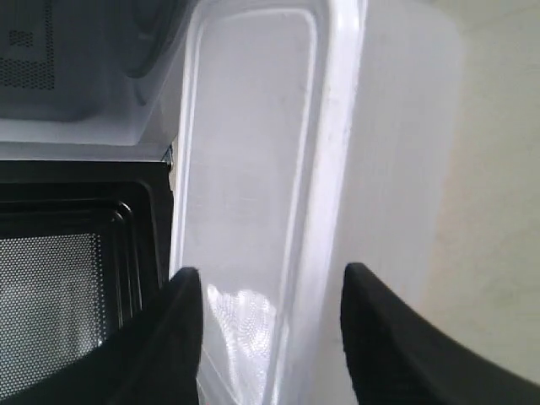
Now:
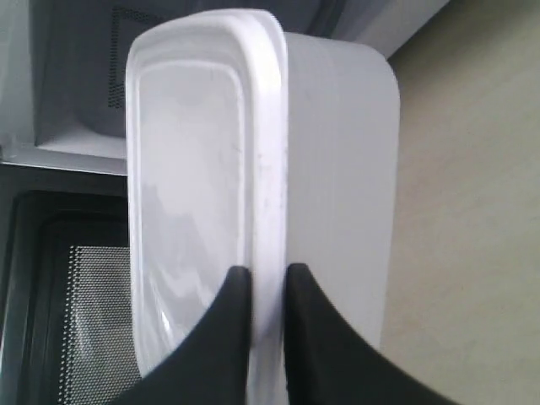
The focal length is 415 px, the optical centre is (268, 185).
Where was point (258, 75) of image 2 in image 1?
moved
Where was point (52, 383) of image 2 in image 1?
out of view
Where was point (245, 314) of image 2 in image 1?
on the gripper
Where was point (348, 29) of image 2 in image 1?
out of view
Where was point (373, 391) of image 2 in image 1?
on the gripper
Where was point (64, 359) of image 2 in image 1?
out of view
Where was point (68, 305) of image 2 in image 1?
out of view
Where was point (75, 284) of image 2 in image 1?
out of view
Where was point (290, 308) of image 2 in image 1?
on the gripper
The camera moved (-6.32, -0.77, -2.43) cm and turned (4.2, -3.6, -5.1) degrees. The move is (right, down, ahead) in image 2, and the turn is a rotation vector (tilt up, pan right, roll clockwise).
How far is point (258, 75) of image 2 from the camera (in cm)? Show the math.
Same point in image 1: it moved, so can't triangulate
Depth ~ 10.9 cm
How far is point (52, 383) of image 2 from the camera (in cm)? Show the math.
Same point in image 1: out of view, so can't triangulate
Depth ~ 30.4 cm
